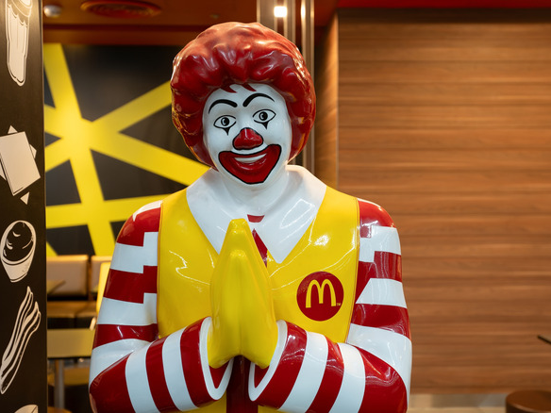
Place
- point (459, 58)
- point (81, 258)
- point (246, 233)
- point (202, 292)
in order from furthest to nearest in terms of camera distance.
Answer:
point (81, 258)
point (459, 58)
point (202, 292)
point (246, 233)

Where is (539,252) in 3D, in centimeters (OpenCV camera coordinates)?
(186, 32, 428)

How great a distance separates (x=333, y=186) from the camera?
452 cm

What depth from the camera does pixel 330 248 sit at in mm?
1238

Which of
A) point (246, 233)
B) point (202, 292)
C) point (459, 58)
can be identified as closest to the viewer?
point (246, 233)

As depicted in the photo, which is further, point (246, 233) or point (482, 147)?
point (482, 147)

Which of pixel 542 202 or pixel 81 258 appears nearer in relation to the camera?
pixel 542 202

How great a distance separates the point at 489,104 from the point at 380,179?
0.90m

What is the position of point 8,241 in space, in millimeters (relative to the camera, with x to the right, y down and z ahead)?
(-637, 85, 1478)

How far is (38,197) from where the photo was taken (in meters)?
1.63

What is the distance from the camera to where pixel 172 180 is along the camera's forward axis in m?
6.15

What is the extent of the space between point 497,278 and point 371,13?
204 cm

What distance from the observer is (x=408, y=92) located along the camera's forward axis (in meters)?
4.20

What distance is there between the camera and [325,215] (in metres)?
1.26

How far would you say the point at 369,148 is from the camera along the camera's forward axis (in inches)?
167

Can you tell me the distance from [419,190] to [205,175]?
3132mm

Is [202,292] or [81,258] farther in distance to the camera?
[81,258]

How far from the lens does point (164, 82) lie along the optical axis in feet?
19.9

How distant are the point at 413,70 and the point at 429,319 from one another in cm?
174

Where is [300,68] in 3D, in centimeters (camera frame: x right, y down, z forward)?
(5, -27, 119)

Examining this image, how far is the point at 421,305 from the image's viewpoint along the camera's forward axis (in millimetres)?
4290

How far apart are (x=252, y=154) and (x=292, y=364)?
1.32 ft

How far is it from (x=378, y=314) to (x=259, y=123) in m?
0.45
